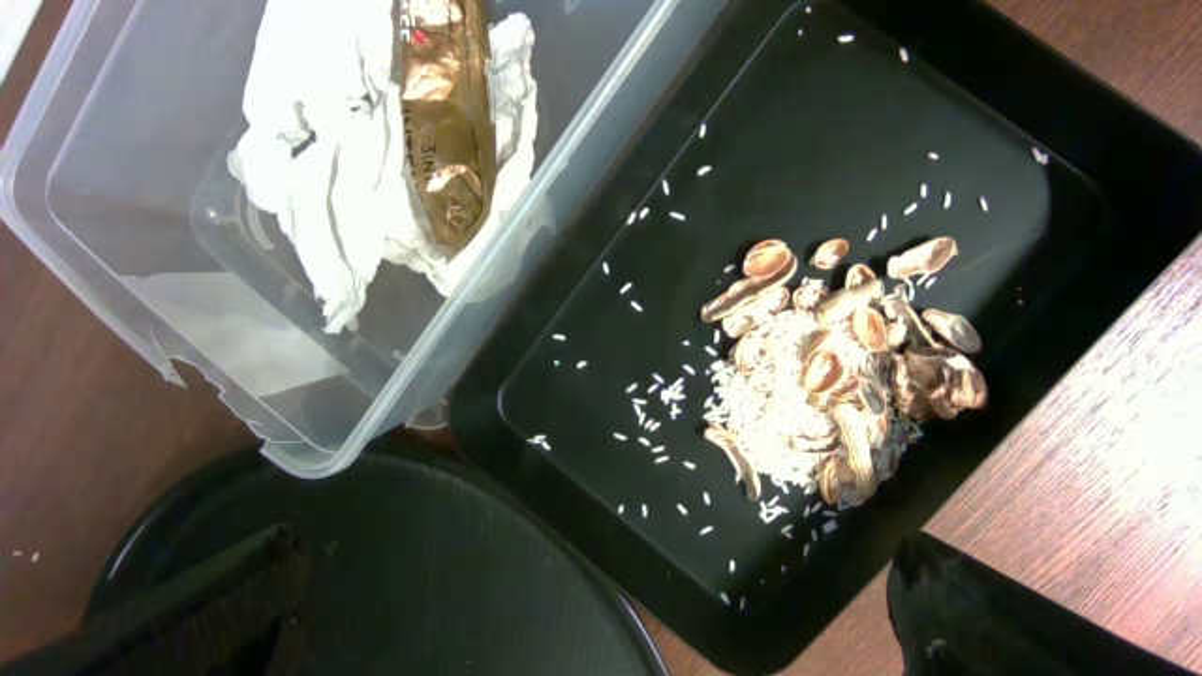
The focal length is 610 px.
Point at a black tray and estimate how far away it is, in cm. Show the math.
Position in the image: (829, 115)
Edge pixels: (593, 559), (1032, 40)
Size in the image = √((1032 − 593)² + (559 − 40)²) = 680 px
Physical size ≈ 27.8 cm
Depth = focal length × physical size ÷ size in the image = 610 × 27.8 ÷ 680 = 24.9 cm
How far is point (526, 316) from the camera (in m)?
0.30
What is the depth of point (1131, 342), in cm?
25.4
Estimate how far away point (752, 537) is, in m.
0.29
